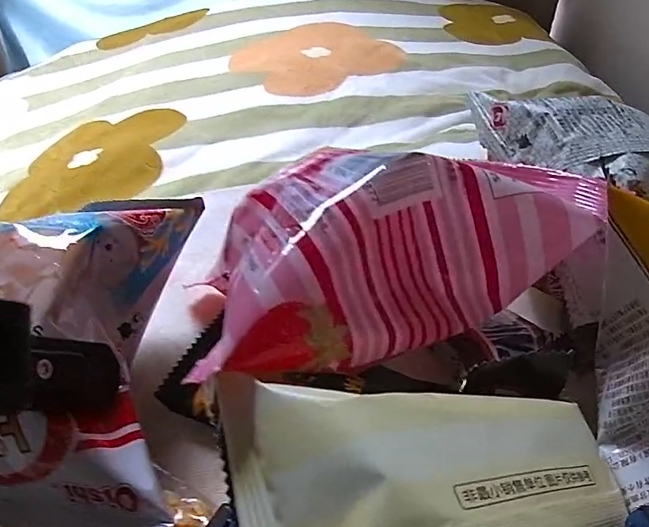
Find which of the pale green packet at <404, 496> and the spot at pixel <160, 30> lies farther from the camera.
The spot at pixel <160, 30>.
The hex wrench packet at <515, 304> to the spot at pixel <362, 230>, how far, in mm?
Hex wrench packet not found.
